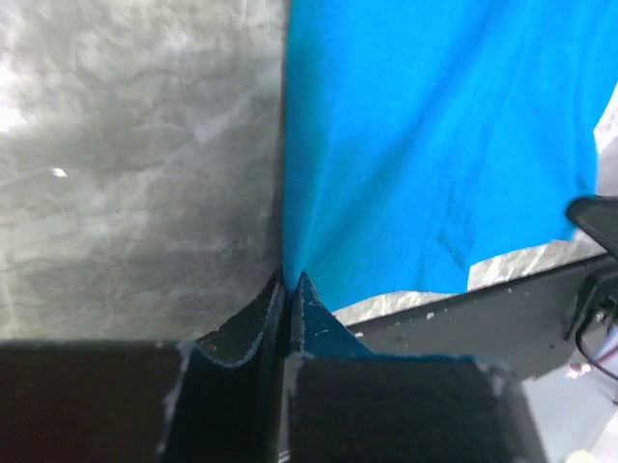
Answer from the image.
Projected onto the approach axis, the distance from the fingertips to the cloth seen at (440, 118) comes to 2.1 inches.
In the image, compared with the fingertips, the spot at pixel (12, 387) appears lower.
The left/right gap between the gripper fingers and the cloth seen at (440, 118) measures 2.4 inches to the right.
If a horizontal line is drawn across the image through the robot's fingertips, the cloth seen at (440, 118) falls above it.
